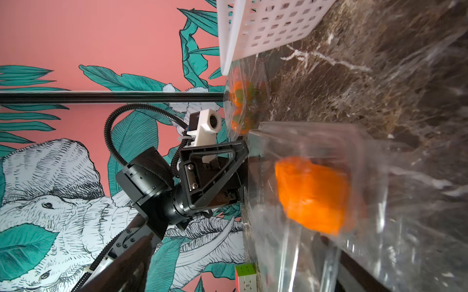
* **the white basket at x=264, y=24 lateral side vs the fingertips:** Right
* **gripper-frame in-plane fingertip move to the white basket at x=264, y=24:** 0.03 metres to the right, then 0.12 metres up
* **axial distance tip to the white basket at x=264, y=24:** 0.12 metres
